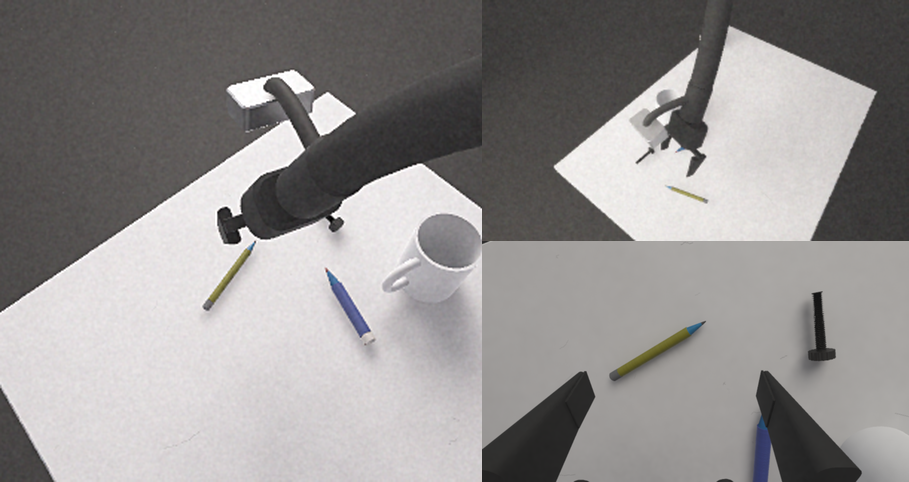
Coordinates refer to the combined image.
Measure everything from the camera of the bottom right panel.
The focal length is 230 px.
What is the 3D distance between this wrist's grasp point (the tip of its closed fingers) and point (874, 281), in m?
0.18

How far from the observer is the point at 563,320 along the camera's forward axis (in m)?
0.21

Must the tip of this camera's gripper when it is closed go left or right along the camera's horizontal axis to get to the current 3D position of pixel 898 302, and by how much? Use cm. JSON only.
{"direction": "right", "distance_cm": 16.7}

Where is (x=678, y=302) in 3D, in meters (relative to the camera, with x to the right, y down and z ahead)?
(-0.015, -0.051, 0.197)

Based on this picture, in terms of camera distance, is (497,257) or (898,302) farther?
(497,257)

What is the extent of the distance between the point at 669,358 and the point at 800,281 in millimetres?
127

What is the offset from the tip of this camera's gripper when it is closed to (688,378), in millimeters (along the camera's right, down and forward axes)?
(4, 5, 97)

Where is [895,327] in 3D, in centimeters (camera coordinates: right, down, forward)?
(15.8, -2.7, 17.9)

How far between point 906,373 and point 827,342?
2.67 inches

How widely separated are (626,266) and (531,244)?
0.297ft

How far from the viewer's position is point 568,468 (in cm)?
24.7

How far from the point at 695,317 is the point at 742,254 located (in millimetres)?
63

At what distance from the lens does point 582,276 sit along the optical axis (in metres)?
0.20

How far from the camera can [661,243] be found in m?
0.19

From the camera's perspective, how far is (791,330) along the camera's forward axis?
0.19 metres

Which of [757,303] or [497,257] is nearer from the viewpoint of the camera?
[757,303]

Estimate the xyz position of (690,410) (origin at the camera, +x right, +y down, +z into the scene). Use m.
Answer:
(-0.005, 0.046, 0.215)

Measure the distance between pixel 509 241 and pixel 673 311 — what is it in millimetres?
164

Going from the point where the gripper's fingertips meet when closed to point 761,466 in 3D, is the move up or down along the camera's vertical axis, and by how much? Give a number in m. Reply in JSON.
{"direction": "down", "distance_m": 0.083}

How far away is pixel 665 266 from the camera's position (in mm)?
192

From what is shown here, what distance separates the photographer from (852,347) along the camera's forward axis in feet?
0.61

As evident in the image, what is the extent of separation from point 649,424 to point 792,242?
20.3 cm

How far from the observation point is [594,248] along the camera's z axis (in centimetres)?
19.7

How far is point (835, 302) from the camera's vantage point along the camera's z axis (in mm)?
181
